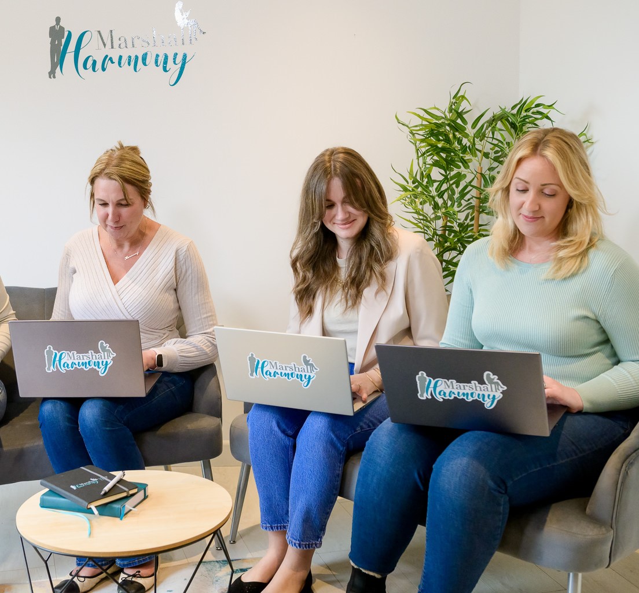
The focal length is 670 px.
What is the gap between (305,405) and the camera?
63.5 inches

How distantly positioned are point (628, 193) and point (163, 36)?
1.75 m

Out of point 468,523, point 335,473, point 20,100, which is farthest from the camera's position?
point 20,100

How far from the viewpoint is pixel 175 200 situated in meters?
2.63

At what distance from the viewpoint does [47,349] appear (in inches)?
68.2

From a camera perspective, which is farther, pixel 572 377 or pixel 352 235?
pixel 352 235

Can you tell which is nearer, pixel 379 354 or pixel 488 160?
pixel 379 354

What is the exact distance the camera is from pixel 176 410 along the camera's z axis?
2.02m

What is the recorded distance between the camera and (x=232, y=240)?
8.80ft

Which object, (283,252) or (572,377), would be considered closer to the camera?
(572,377)

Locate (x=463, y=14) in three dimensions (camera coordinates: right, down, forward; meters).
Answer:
(0.58, -1.13, 2.70)

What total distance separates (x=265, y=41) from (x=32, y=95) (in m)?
0.90

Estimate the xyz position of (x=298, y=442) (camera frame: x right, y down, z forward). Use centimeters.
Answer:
(-5, 36, 166)

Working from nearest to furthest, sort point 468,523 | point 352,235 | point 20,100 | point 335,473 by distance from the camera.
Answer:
1. point 468,523
2. point 335,473
3. point 352,235
4. point 20,100

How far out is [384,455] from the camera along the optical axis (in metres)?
1.47

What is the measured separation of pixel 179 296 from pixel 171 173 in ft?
2.19

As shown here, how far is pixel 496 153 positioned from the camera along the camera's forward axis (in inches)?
102

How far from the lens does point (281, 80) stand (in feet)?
8.64

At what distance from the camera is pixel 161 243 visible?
2.14 metres

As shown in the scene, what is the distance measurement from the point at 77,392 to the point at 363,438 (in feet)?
2.52

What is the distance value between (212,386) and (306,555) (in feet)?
2.20

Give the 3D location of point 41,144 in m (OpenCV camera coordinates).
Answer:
(-1.04, -0.57, 2.53)

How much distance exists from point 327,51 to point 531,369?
71.8 inches
